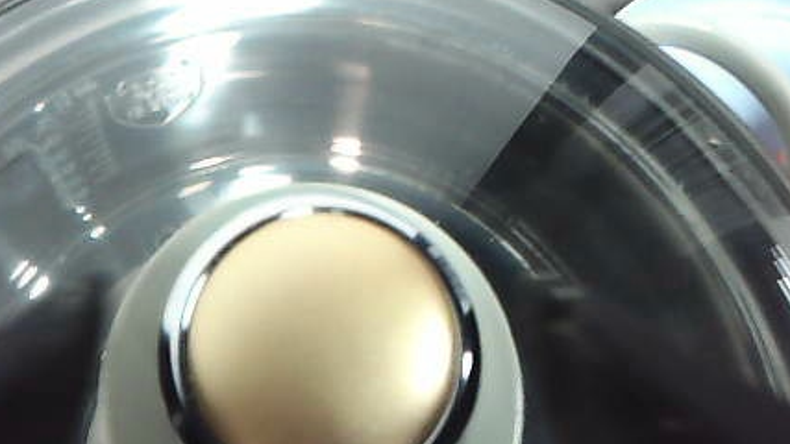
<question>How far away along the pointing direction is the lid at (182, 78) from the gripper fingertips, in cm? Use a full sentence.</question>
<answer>To be level with the lid at (182, 78), the gripper must still advance 11.4 cm.</answer>
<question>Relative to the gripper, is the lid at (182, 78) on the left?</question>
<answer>yes</answer>
